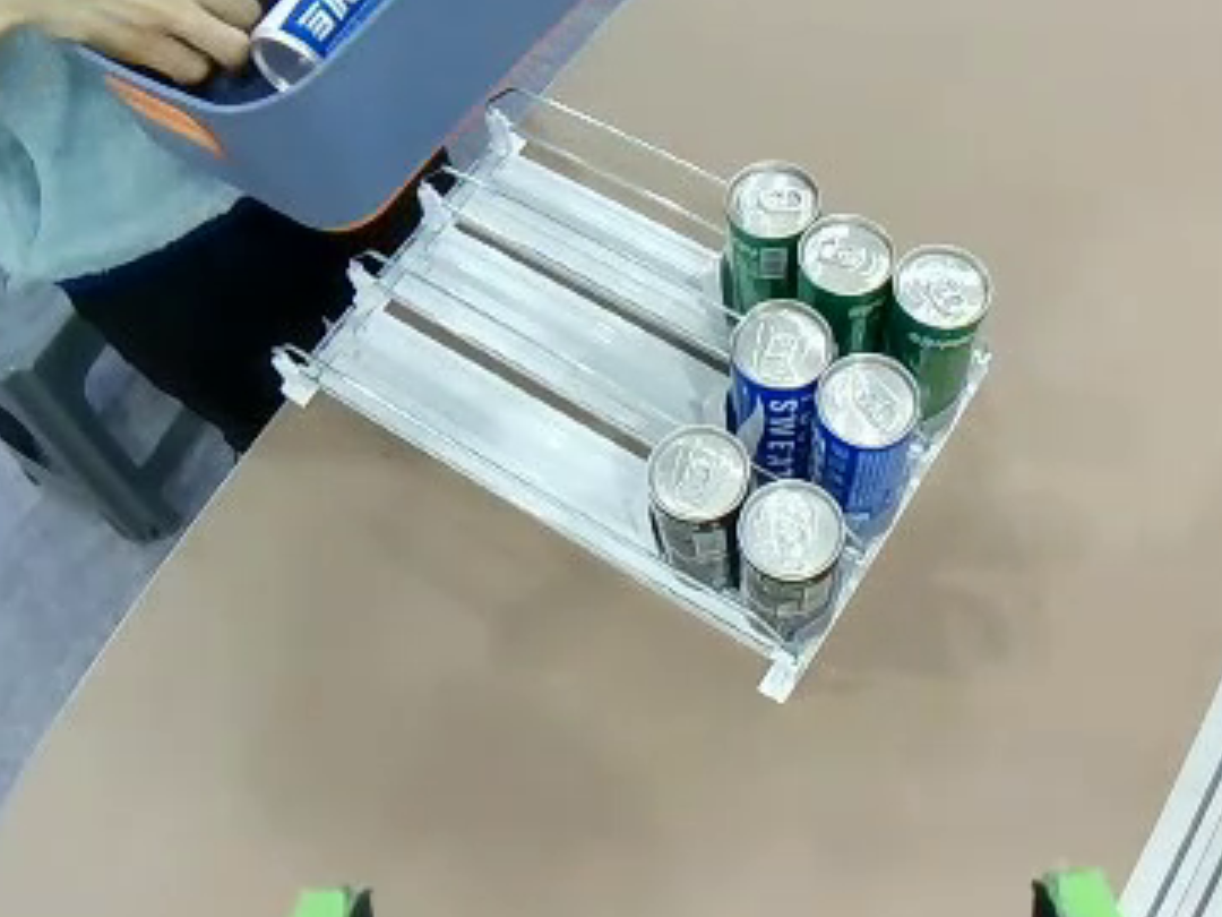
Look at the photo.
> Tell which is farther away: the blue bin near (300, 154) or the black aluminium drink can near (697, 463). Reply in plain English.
Of the blue bin near (300, 154) and the black aluminium drink can near (697, 463), the one with the larger depth is the black aluminium drink can.
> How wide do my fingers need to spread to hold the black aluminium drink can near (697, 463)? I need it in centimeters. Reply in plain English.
The black aluminium drink can near (697, 463) has a width of 4.2 centimeters.
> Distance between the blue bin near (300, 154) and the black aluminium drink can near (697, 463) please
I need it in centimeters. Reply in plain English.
The blue bin near (300, 154) and the black aluminium drink can near (697, 463) are 24.2 centimeters apart.
